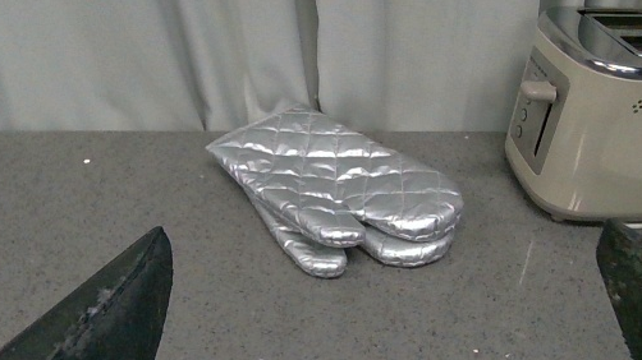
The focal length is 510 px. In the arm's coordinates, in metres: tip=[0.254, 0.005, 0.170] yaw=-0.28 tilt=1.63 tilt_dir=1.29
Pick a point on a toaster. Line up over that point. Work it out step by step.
Toaster: at (626, 128)
Going straight down, the gripper lands: below the image
Gap right in the image: about 0.263 m
Gap up in the image: about 0.331 m
Image right, in the arm's axes = (cos(yaw), sin(yaw)) = (cos(-0.28), sin(-0.28)) = (0.961, -0.276)
Image up, in the arm's axes = (-sin(yaw), cos(yaw)) = (0.276, 0.961)
Move = gap right * image right + gap up * image up = 0.263 * (0.961, -0.276) + 0.331 * (0.276, 0.961) = (0.344, 0.246) m
Target = tip + move = (0.254, 0.005) + (0.344, 0.246) = (0.598, 0.251) m
Length of the move = sqrt(0.344^2 + 0.246^2) = 0.423 m
Lined up before the move (within 0.02 m)? 0.423 >= 0.02, so no
